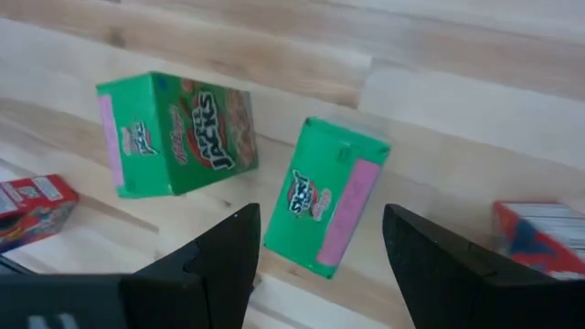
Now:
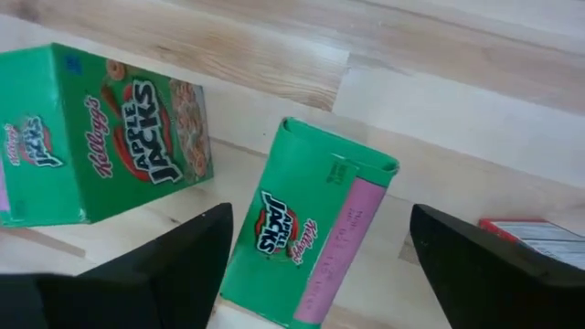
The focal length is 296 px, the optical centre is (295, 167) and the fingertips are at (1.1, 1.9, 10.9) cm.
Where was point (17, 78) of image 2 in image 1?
[130, 96]
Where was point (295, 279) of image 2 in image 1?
[316, 231]
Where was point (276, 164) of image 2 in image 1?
[301, 150]
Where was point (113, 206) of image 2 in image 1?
[189, 184]
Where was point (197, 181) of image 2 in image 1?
[246, 169]
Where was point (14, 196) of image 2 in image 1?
[127, 176]
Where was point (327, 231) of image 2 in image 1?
[338, 197]
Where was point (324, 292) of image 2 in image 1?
[338, 242]
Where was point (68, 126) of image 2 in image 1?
[160, 127]
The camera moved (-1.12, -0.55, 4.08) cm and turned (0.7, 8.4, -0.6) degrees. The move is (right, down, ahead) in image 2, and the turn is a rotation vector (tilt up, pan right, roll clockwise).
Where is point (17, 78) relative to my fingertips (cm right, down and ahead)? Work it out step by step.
Same point in image 1: (130, 96)
Lens distortion: small
With the camera's turn undone = (130, 96) rotated by (-0.7, -8.4, 0.6) degrees = (69, 91)
Parallax in x = 69 - 17 = 52 px
Pixels from centre = 69 - 295 = -226 px
Depth = (focal length * move right - pixels from centre * move ahead) / parallax = (296 * (-1.12) - (-226) * 4.08) / 52 = (-331.52 - (-922.08)) / 52 = 590.56 / 52 = 11.4 cm
Right of the camera = (x - centre x) * depth / focal length = (17 - 295) * 11.4 / 296 = -10.7 cm
Down from the camera = (y - centre y) * depth / focal length = (78 - 167) * 11.4 / 296 = -3.4 cm
From the fingertips = (right, down, depth) - fingertips = (-10.7, -3.4, 11.4) - (1.1, 1.9, 10.9) = (-11.8, -5.3, 0.5) cm
Between the fingers? no
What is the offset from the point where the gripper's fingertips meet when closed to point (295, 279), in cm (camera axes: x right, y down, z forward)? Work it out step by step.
Same point in image 1: (316, 231)
Lens distortion: small
With the camera's turn undone = (316, 231) rotated by (-0.7, -8.4, 0.6) degrees = (272, 235)
Parallax in y = 235 - 279 = -44 px
Pixels from centre = 235 - 167 = 68 px
Depth = (focal length * move down - pixels from centre * move ahead) / parallax = (296 * (-0.55) - 68 * 4.08) / (-44) = (-162.8 - 277.44) / (-44) = -440.24 / (-44) = 10.0 cm
Right of the camera = (x - centre x) * depth / focal length = (295 - 295) * 10.0 / 296 = 0.0 cm
Down from the camera = (y - centre y) * depth / focal length = (279 - 167) * 10.0 / 296 = 3.8 cm
From the fingertips = (right, down, depth) - fingertips = (0.0, 3.8, 10.0) - (1.1, 1.9, 10.9) = (-1.1, 1.9, -0.9) cm
Between the fingers? maybe
